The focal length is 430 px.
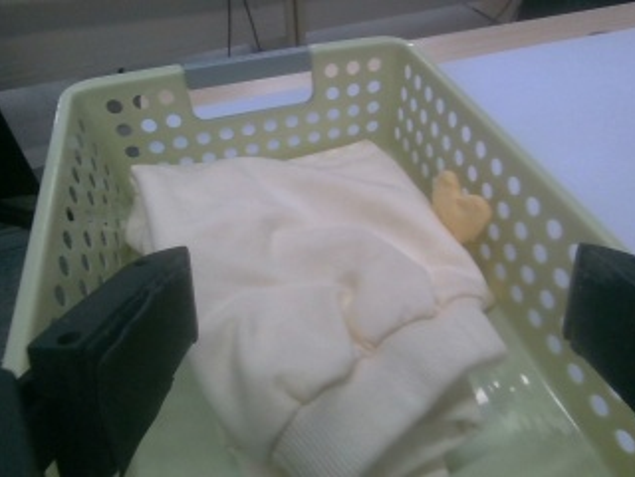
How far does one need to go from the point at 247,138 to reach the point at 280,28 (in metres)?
1.299

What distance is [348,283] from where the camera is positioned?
19.3 centimetres

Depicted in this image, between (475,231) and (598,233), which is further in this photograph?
(475,231)

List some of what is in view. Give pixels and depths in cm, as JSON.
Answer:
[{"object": "garment", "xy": [314, 289], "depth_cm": 18.7}, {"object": "basket", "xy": [512, 199], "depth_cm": 20.2}]

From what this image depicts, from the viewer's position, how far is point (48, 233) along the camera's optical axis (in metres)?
0.170

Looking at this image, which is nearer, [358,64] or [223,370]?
[223,370]

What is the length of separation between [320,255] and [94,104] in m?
0.161

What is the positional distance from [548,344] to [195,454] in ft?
0.564

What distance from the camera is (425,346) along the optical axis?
16.2cm

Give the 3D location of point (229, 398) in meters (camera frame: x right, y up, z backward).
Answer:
(-0.033, -0.060, -0.162)

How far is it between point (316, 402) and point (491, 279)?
0.421 ft

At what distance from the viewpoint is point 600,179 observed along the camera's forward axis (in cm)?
30.8

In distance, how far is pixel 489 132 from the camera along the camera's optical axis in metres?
0.210

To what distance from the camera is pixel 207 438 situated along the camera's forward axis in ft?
0.663

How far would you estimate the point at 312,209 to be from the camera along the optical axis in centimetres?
24.5

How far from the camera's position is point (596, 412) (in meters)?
0.179

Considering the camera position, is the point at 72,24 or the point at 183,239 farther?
the point at 72,24

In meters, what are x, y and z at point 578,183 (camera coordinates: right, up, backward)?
(0.192, 0.040, -0.306)
